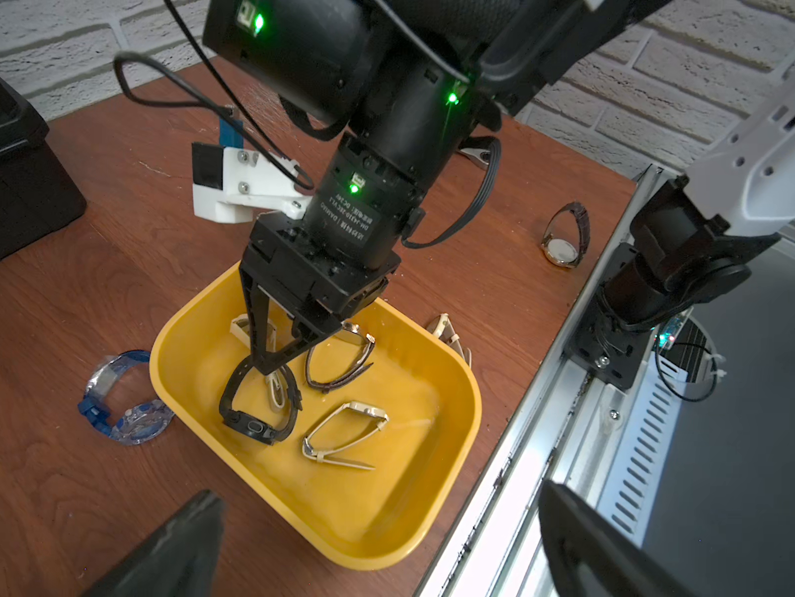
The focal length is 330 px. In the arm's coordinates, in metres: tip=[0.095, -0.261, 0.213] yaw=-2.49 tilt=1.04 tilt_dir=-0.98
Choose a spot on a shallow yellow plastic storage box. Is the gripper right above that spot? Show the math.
Shallow yellow plastic storage box: pixel (363, 515)
Where the gripper would land: (362, 519)
Error right in the picture ≈ 0.001 m
Error up in the picture ≈ 0.003 m
Picture right, in the arm's axes = (cos(yaw), sin(yaw)) = (cos(-2.49), sin(-2.49)) = (-0.795, -0.606)
Picture up, in the arm's axes = (-sin(yaw), cos(yaw)) = (0.606, -0.795)
Move = error right × picture right + error up × picture up = 0.001 × (-0.795, -0.606) + 0.003 × (0.606, -0.795) = (0.001, -0.003) m
New position = tip + move = (0.095, -0.261) + (0.001, -0.003) = (0.096, -0.264) m
Length of the move = √(0.001² + (-0.003)²) = 0.003 m
Lined up (within 0.02 m)? 0.003 < 0.02, so yes
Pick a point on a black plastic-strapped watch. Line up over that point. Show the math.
Black plastic-strapped watch: pixel (559, 249)
Where the gripper would land: (362, 519)
Error right in the picture ≈ 0.241 m
Error up in the picture ≈ 0.274 m
Picture right, in the arm's axes = (cos(yaw), sin(yaw)) = (cos(-2.49), sin(-2.49)) = (-0.795, -0.606)
Picture up, in the arm's axes = (-sin(yaw), cos(yaw)) = (0.606, -0.795)
Move = error right × picture right + error up × picture up = 0.241 × (-0.795, -0.606) + 0.274 × (0.606, -0.795) = (-0.026, -0.364) m
New position = tip + move = (0.095, -0.261) + (-0.026, -0.364) = (0.069, -0.625) m
Length of the move = √((-0.026)² + (-0.364)²) = 0.365 m
Lined up before the move (within 0.02 m)? 0.365 ≥ 0.02, so no
